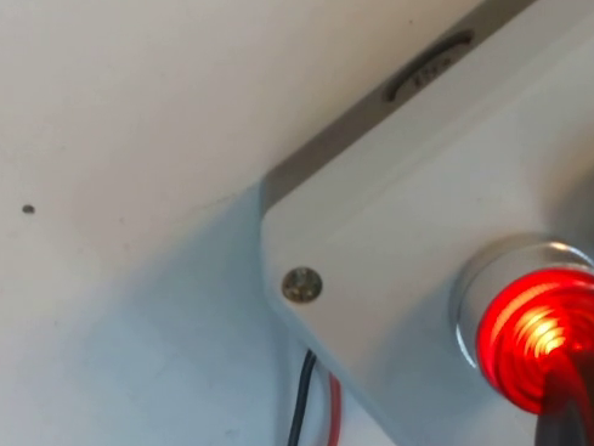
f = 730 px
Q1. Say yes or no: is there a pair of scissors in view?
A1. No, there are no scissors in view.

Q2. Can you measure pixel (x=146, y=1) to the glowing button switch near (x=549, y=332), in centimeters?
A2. It's about 11.7 cm.

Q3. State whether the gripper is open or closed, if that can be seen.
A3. Can't tell from this view.

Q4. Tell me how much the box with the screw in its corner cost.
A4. Can't tell from the photo.

